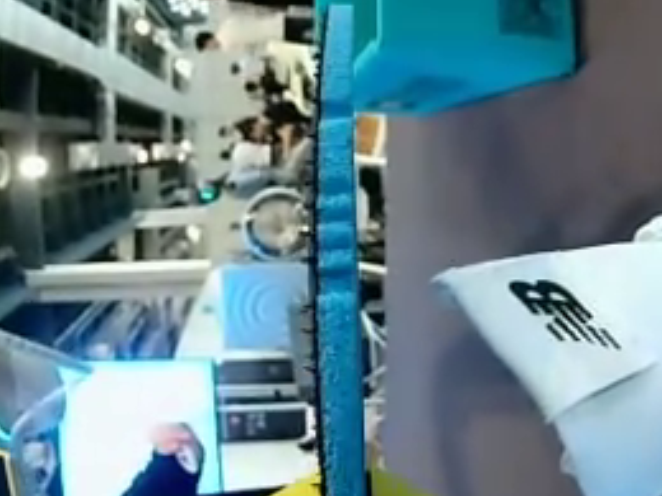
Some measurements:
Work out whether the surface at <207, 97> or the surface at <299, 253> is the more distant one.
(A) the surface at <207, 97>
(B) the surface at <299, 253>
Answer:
A
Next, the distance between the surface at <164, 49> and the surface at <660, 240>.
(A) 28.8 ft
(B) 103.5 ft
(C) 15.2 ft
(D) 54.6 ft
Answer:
A
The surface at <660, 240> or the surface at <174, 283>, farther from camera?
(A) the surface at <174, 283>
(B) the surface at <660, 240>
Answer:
A
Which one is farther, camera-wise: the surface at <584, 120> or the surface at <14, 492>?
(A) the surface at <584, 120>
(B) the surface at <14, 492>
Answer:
A
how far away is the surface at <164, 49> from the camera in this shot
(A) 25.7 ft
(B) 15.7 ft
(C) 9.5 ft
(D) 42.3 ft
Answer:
A
